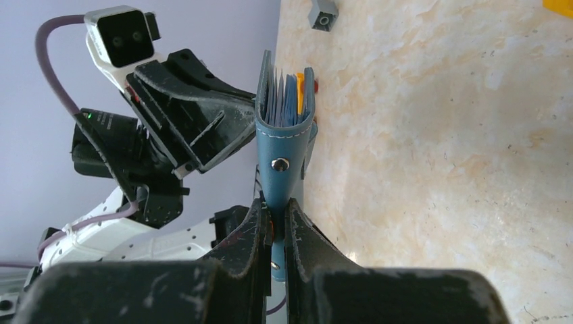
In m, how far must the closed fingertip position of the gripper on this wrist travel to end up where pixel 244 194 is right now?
0.707

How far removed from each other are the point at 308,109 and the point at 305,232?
0.151 feet

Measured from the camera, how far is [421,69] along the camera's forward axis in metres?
0.286

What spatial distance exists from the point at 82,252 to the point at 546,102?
51.8 cm

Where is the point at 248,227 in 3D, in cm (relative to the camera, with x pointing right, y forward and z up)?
(-1.3, 10.2, -2.2)

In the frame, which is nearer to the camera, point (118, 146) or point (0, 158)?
point (118, 146)

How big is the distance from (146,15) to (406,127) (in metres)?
0.269

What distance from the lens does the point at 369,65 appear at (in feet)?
1.186

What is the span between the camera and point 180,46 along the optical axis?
0.670 meters

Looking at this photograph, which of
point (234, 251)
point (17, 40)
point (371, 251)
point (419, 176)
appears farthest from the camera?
point (17, 40)

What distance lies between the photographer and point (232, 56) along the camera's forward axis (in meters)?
0.714

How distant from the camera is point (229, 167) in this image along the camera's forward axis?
0.802 meters

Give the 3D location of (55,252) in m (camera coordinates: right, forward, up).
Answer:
(-0.317, 0.396, -0.122)

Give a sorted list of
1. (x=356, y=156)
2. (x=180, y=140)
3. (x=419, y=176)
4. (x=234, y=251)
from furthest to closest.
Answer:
(x=356, y=156) → (x=419, y=176) → (x=180, y=140) → (x=234, y=251)

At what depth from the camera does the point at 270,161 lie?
113mm

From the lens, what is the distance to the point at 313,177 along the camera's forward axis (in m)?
0.502

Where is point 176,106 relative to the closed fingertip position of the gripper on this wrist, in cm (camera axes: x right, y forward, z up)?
(-8.7, 9.3, 6.8)

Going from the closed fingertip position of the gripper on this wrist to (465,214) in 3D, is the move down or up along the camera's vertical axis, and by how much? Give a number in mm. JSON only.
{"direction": "down", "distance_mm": 22}

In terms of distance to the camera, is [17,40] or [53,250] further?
[17,40]

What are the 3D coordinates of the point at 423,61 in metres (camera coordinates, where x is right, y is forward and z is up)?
(0.134, 0.284, 0.100)

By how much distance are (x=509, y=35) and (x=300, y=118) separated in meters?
0.199

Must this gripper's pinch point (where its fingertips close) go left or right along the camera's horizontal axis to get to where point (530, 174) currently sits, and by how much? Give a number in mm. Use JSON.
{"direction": "right", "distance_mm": 171}

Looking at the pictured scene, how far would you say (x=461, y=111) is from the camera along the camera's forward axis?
245 mm

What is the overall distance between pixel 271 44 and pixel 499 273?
676mm

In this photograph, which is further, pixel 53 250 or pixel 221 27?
pixel 221 27

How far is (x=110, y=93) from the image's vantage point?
0.649 meters

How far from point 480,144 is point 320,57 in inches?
12.43
